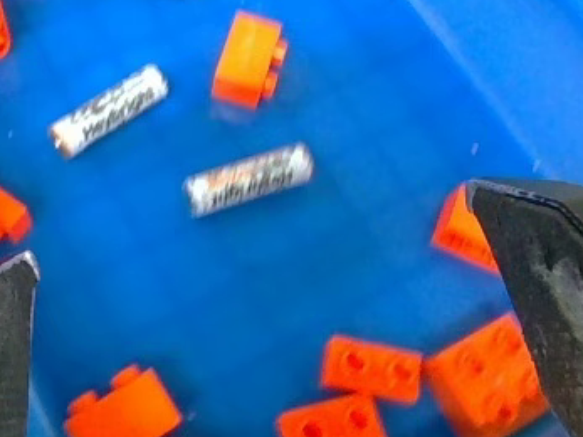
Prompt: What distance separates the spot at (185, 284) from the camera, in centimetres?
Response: It's roughly 21.2 centimetres from the lens.

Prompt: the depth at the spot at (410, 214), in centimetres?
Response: Roughly 23.7 centimetres.

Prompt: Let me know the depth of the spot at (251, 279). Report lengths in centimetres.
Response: 21.6 centimetres or so.

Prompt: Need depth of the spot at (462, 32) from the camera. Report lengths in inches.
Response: Its depth is about 10.2 inches.

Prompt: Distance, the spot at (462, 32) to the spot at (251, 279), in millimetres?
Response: approx 127 millimetres

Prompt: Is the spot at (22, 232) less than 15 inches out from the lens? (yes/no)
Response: Yes

